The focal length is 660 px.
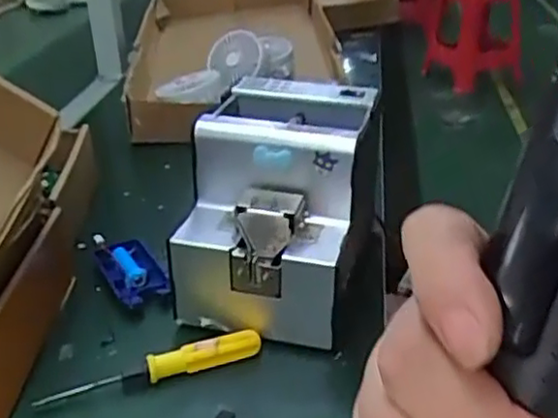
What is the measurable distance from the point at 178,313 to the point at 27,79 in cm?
142.4

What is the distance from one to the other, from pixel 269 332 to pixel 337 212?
103mm

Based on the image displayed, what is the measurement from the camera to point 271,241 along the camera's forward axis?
46.5cm

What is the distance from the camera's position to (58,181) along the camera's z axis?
70.0 centimetres

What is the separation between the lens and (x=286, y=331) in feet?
1.605

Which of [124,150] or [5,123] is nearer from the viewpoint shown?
[5,123]

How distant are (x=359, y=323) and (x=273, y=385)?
193 millimetres

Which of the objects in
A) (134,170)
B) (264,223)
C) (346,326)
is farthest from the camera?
(134,170)

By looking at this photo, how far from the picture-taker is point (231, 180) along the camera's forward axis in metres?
0.505

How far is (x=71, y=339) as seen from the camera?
1.655 ft

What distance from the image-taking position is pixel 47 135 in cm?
49.0

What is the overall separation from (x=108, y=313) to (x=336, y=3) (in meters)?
0.970

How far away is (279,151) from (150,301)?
0.530 feet

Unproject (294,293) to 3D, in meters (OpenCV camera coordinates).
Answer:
(0.011, 0.060, 0.469)

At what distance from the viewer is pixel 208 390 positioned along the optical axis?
18.24 inches

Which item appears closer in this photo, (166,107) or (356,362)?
(356,362)

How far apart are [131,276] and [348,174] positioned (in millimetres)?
208

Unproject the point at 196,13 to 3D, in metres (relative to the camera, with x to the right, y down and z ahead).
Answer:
(-0.158, -0.375, 1.272)

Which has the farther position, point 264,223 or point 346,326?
point 346,326

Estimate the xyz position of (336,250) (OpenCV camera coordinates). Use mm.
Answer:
(41, 29, 469)

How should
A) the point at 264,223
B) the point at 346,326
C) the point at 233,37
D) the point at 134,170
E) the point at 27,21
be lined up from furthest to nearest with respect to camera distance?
the point at 27,21
the point at 233,37
the point at 134,170
the point at 346,326
the point at 264,223

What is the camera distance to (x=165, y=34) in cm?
130.7

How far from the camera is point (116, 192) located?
0.713 metres
